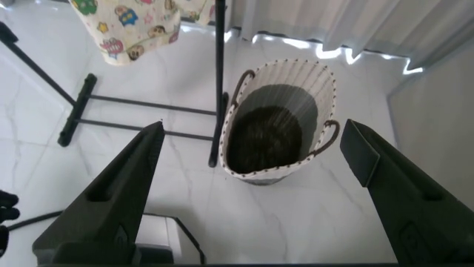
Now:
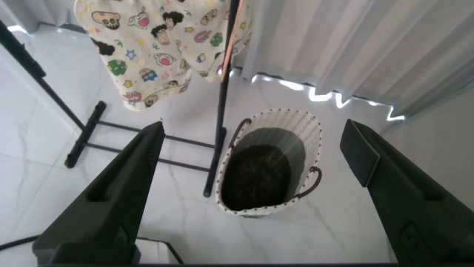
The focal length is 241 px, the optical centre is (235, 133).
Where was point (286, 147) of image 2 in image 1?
[295, 106]
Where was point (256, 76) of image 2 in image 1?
[257, 36]
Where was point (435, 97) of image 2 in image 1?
[460, 41]
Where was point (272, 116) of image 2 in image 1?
[278, 69]
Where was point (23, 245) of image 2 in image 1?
[23, 228]
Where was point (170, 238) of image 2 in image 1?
[178, 213]
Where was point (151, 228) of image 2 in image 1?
[157, 203]
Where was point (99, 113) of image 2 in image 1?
[90, 87]
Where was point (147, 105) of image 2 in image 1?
[131, 58]
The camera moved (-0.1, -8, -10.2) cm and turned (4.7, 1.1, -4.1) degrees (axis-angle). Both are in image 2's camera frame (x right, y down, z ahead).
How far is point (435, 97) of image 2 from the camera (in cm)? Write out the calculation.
In image 1: (460, 41)
Lens distortion: too large to triangulate
Depth by eye ≈ 141.3 cm
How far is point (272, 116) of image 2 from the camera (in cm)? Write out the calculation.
In image 1: (278, 69)
Lens distortion: small
Corrected for the turn = (278, 69) rotated by (-4.7, -1.1, 4.1) degrees = (276, 93)
Shift in y = 93 - 116 = -23 px
Pixels from centre = 93 - 133 = -40 px
Depth = (focal length × move down - pixels from centre × move ahead) / shift = (241 × (-8) - (-40) × (-10.2)) / (-23) = (-1928 - 408) / (-23) = -2336 / (-23) = 101.6 cm
